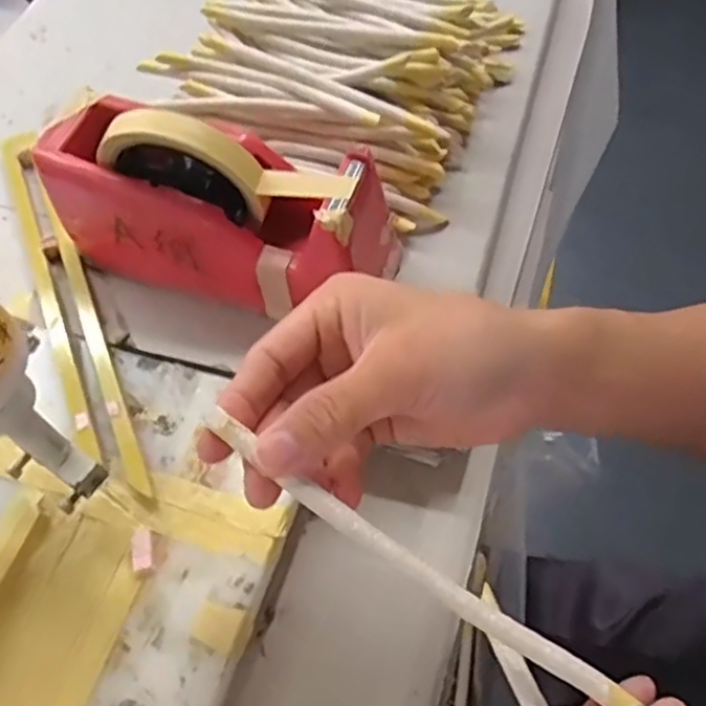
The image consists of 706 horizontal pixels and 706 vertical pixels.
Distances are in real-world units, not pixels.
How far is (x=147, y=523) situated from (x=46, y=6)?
18.58 inches

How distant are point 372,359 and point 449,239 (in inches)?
8.99

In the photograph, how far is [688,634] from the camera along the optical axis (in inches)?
19.80

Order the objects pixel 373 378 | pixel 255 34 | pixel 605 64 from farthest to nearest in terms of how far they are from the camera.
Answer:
pixel 605 64 > pixel 255 34 > pixel 373 378

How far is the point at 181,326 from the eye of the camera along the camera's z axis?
447 millimetres

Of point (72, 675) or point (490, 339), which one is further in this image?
point (72, 675)

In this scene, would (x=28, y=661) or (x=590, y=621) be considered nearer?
(x=28, y=661)

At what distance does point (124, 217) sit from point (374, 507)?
22.7cm

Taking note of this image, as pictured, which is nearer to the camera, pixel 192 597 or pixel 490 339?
pixel 490 339

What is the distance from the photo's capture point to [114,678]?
34.9cm

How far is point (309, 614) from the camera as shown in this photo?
418 millimetres

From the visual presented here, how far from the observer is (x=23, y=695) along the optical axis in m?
0.35

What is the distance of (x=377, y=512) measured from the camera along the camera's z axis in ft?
1.45

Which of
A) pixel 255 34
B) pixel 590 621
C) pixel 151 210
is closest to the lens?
pixel 151 210

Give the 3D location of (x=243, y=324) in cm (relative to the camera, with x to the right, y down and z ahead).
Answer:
(-6.8, -1.8, 44.5)

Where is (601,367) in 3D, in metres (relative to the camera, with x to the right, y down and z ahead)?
(0.107, 0.006, 0.306)

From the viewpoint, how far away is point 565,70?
0.56m

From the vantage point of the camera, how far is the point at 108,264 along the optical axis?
1.507ft

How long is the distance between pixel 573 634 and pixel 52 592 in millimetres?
400

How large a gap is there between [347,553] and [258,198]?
8.40 inches

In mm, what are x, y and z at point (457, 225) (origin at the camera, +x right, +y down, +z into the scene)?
(69, -84, 467)

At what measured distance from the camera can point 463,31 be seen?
0.48 meters

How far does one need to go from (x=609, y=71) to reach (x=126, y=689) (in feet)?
2.47
